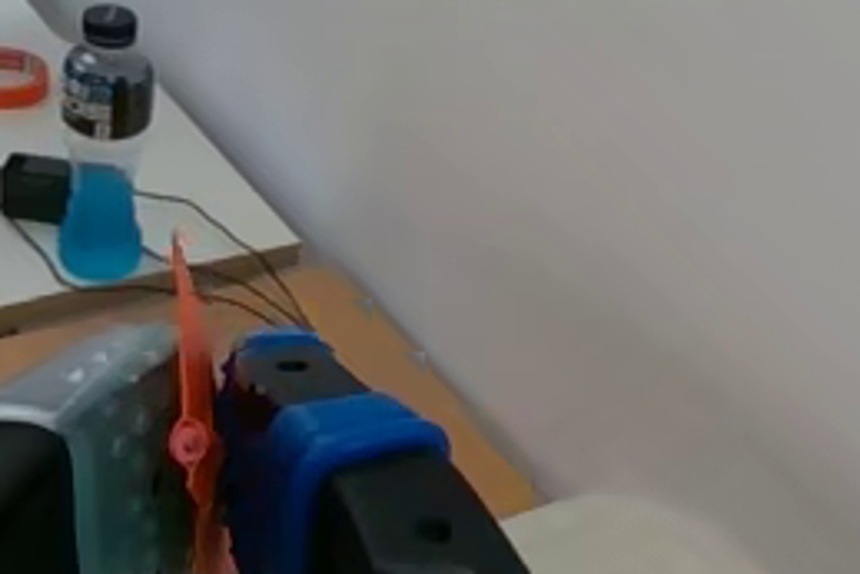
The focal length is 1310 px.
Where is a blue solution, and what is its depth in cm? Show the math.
Pixel: (101, 233)
Edge pixels: (101, 164), (101, 280)
Apparent span = 280 − 164 = 116 px
Real span ≈ 9.4 cm
Depth = focal length × real span / apparent span = 1310 × 9.4 / 116 = 106.2 cm
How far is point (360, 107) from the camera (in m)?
1.052
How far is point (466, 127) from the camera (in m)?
0.943
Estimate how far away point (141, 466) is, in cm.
11.7
